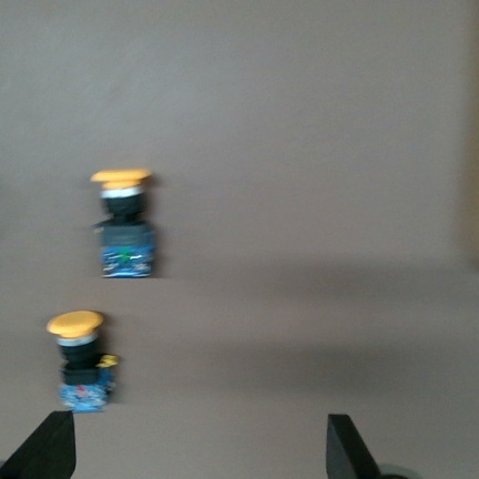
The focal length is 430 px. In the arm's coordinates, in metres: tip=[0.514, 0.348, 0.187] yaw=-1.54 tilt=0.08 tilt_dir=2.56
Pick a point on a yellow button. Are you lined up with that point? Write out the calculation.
Yellow button: pixel (79, 324)
Spot straight below the gripper: (228, 299)
Gap right in the image ≈ -0.116 m
Gap up in the image ≈ -0.014 m
Image right, in the arm's axes = (cos(yaw), sin(yaw)) = (cos(-1.54), sin(-1.54)) = (0.031, -1.000)
Image up, in the arm's axes = (-sin(yaw), cos(yaw)) = (1.000, 0.031)
Move = gap right · image right + gap up · image up = -0.116 · (0.031, -1.000) + (-0.014) · (1.000, 0.031) = (-0.018, 0.116) m
New position = tip + move = (0.514, 0.348) + (-0.018, 0.116) = (0.496, 0.464) m
Length of the move = √((-0.018)² + 0.116²) = 0.117 m
Lined up (within 0.02 m)? 0.117 ≥ 0.02, so no
